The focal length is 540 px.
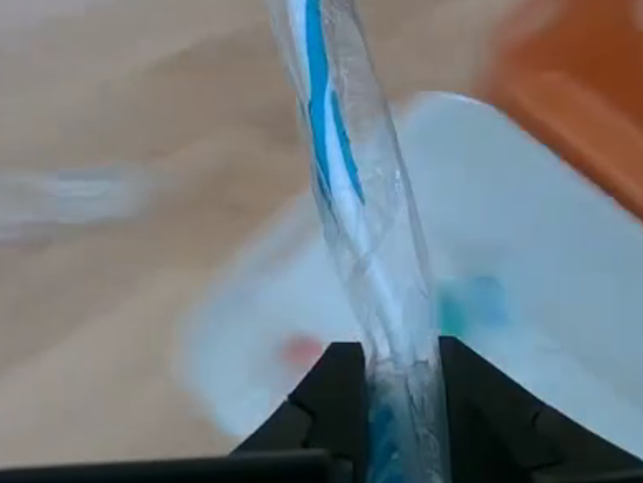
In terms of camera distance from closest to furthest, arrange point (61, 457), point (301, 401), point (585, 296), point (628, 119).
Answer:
point (301, 401)
point (61, 457)
point (585, 296)
point (628, 119)

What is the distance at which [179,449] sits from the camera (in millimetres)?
199

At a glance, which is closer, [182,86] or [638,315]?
[638,315]

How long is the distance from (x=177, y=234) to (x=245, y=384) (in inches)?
2.85

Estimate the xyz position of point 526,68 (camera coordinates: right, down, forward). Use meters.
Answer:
(0.111, -0.093, 0.285)

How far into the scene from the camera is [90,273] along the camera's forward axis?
22.3cm

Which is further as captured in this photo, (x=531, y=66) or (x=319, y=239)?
(x=531, y=66)

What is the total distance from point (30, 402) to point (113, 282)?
5.3 centimetres

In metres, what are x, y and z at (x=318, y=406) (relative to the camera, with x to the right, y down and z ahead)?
(0.000, 0.023, 0.073)

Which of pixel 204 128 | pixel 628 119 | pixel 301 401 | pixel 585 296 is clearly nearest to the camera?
pixel 301 401

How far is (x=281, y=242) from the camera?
230 mm

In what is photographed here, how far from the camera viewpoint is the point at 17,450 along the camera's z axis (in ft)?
0.626

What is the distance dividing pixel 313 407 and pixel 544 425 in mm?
30

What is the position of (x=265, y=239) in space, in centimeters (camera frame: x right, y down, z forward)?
(-2.5, -0.1, 24.1)

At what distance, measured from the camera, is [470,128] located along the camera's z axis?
0.203 m

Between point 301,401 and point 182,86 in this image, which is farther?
point 182,86

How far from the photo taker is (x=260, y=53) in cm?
28.9

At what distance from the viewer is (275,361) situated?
0.215 meters

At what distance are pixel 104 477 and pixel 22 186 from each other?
0.761 feet

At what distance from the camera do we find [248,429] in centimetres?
20.5

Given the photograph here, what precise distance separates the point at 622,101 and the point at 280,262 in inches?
8.56

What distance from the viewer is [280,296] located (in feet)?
0.741

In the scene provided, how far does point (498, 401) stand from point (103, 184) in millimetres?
212
